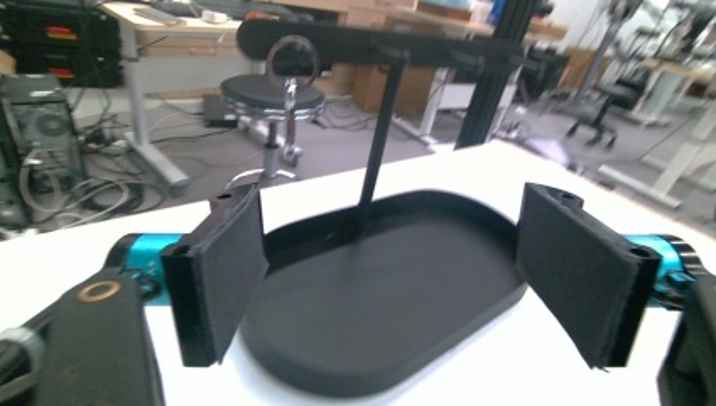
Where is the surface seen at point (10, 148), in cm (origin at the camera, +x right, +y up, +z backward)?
(-105.3, 16.7, -110.4)

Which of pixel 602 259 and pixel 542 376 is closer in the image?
pixel 602 259

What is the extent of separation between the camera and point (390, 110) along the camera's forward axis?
0.311 metres

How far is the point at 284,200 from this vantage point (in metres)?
0.440

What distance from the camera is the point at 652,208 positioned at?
7.093ft

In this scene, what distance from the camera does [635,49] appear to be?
3754mm

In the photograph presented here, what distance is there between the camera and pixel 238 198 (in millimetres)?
93

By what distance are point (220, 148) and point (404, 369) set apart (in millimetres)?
1777

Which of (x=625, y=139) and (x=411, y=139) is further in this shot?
(x=625, y=139)

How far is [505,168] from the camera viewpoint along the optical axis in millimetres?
602

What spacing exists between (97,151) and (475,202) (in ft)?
5.626

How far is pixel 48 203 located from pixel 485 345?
4.946 feet

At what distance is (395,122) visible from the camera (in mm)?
2486

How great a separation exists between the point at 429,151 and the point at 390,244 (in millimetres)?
1914

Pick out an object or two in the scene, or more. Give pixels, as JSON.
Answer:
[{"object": "metal key ring", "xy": [291, 60]}]

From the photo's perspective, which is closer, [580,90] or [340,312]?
[340,312]

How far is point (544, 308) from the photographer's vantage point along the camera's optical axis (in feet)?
1.094

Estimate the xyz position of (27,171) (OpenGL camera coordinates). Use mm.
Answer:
(-1041, 99, -1146)
